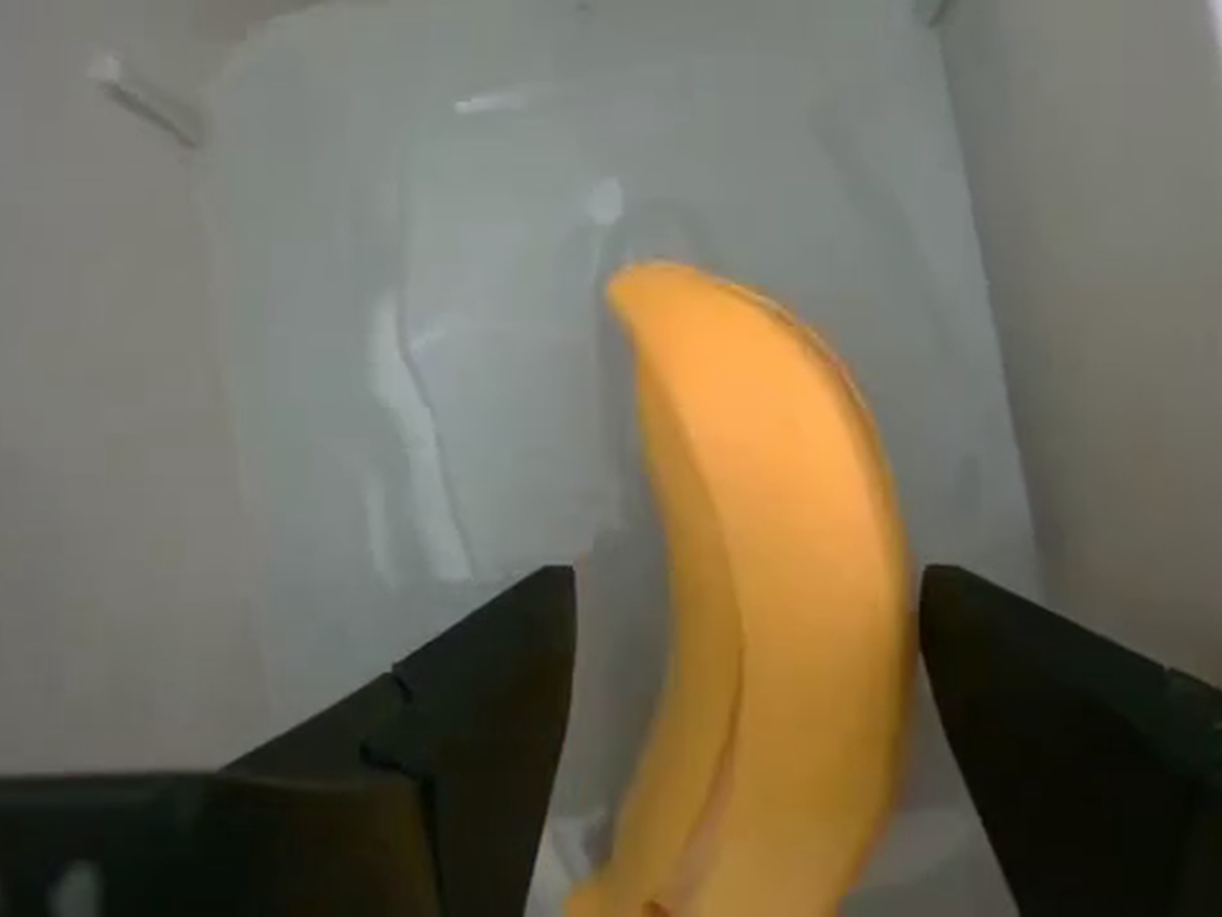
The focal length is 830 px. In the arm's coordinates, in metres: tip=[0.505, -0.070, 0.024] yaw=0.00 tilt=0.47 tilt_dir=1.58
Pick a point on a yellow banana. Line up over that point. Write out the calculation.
Yellow banana: at (765, 513)
Spot straight below the gripper: (757, 611)
Error right in the image ≈ 0.000 m
Error up in the image ≈ 0.012 m
Image right, in the arm's axes = (cos(yaw), sin(yaw)) = (cos(0.00), sin(0.00)) = (1.000, 0.000)
Image up, in the arm's axes = (-sin(yaw), cos(yaw)) = (0.000, 1.000)
Move = error right × image right + error up × image up = 0.000 × (1.000, 0.000) + 0.012 × (0.000, 1.000) = (0.000, 0.012) m
Target = tip + move = (0.505, -0.070) + (0.000, 0.012) = (0.505, -0.058) m
Distance to move = √(0.000² + 0.012²) = 0.012 m
Lined up before moving (within 0.02 m)? 0.012 < 0.02, so yes
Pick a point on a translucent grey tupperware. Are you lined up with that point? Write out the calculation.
Translucent grey tupperware: at (372, 306)
Spot straight below the gripper: (757, 611)
Error right in the image ≈ -0.057 m
Error up in the image ≈ 0.045 m
Image right, in the arm's axes = (cos(yaw), sin(yaw)) = (cos(0.00), sin(0.00)) = (1.000, 0.000)
Image up, in the arm's axes = (-sin(yaw), cos(yaw)) = (0.000, 1.000)
Move = error right × image right + error up × image up = -0.057 × (1.000, 0.000) + 0.045 × (0.000, 1.000) = (-0.057, 0.045) m
Target = tip + move = (0.505, -0.070) + (-0.057, 0.045) = (0.448, -0.025) m
Distance to move = √((-0.057)² + 0.045²) = 0.073 m
Lined up (within 0.02 m)? 0.073 ≥ 0.02, so no
